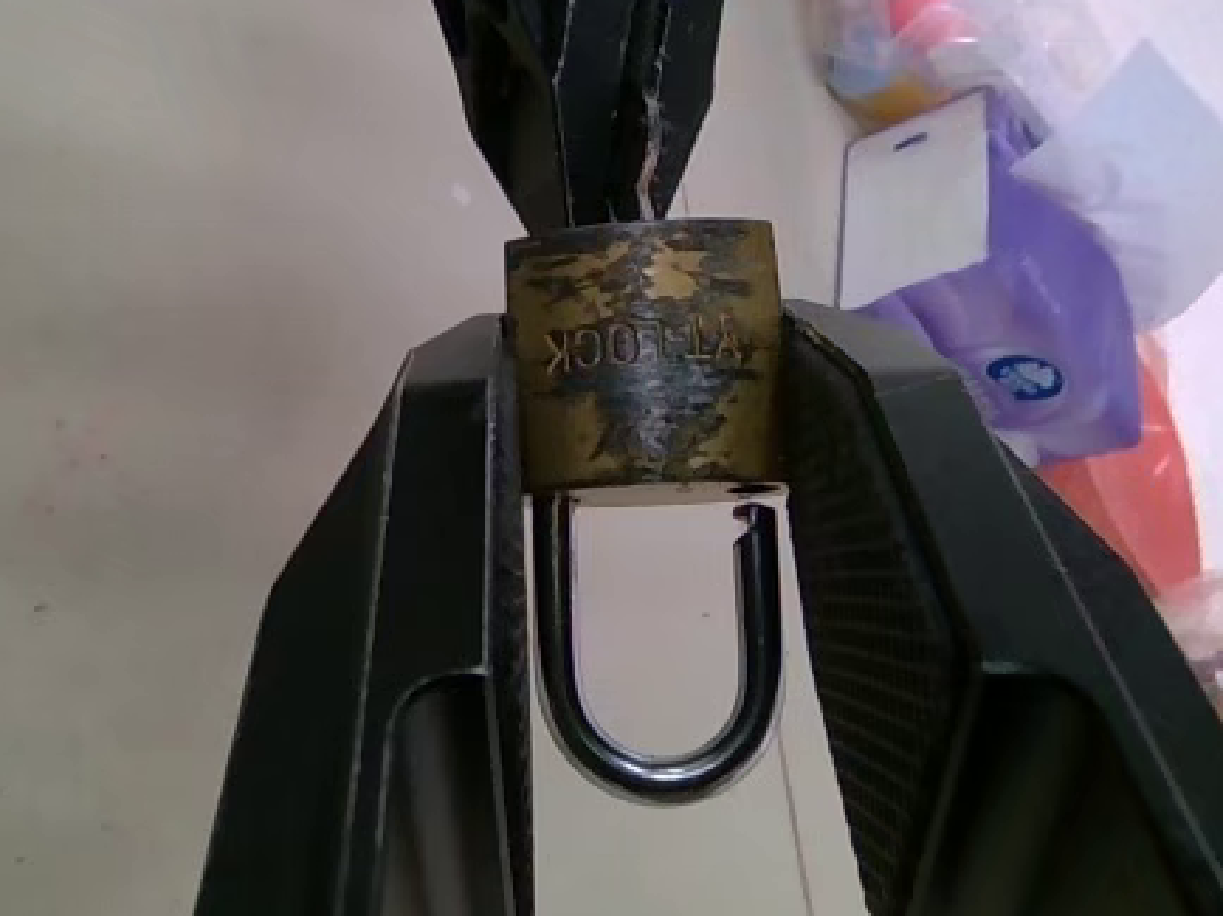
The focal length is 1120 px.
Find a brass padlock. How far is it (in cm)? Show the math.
Pixel: (641, 325)
Edge pixels: (517, 362), (776, 362)
Size in the image = 776 − 517 = 259 px
Physical size ≈ 2.2 cm
Distance = focal length × physical size / size in the image = 1120 × 2.2 / 259 = 9.5 cm
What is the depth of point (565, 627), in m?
0.092
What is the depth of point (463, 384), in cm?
8.2
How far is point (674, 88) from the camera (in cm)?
10.4
